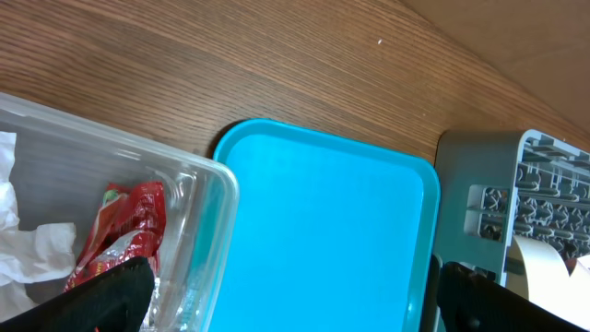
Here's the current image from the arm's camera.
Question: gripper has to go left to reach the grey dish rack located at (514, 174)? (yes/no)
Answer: No

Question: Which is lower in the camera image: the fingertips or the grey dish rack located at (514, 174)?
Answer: The fingertips

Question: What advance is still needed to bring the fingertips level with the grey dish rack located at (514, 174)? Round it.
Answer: ~22 centimeters

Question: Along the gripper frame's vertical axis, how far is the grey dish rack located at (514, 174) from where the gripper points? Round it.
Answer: 8 centimeters down

